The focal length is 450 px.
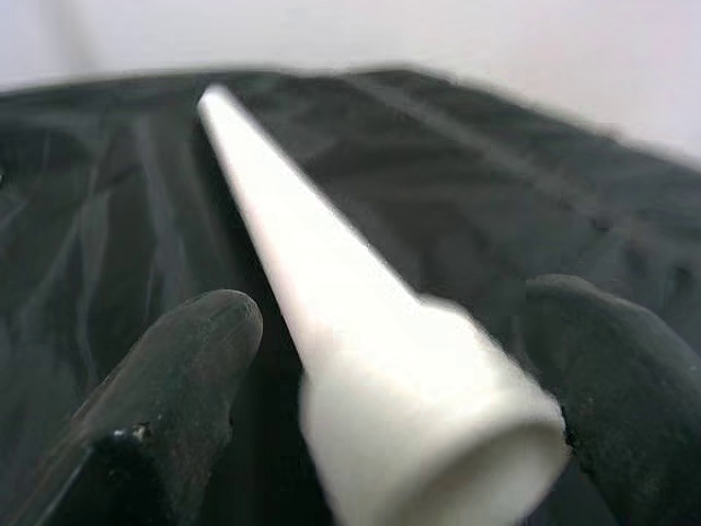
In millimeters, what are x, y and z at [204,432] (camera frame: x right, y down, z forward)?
(-23, 27, 69)

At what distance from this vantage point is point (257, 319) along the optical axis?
9.6cm

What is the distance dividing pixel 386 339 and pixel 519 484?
0.117ft

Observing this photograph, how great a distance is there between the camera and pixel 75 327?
16.2 centimetres

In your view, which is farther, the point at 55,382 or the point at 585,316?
the point at 55,382

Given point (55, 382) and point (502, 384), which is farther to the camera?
point (55, 382)

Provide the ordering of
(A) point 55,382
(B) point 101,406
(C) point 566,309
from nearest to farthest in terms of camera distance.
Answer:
(B) point 101,406 < (C) point 566,309 < (A) point 55,382

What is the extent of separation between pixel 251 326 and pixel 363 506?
4.0cm

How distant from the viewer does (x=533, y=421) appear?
7.5cm

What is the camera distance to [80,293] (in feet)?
0.584

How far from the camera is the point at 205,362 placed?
2.81 inches

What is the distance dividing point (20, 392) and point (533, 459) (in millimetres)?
147

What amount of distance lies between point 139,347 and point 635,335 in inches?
3.05

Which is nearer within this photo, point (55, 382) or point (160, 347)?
point (160, 347)

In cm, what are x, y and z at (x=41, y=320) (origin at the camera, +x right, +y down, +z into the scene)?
(-11.4, 2.3, 16.3)

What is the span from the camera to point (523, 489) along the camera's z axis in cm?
8.1

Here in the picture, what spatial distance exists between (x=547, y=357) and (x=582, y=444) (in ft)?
0.050

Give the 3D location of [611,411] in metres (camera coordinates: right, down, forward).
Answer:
(0.041, 0.024, 0.069)

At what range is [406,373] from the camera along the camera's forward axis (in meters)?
0.080

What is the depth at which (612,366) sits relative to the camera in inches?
2.73

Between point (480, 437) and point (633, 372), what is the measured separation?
0.025 m

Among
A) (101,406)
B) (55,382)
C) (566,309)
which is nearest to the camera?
(101,406)

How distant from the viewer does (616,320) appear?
7.2cm
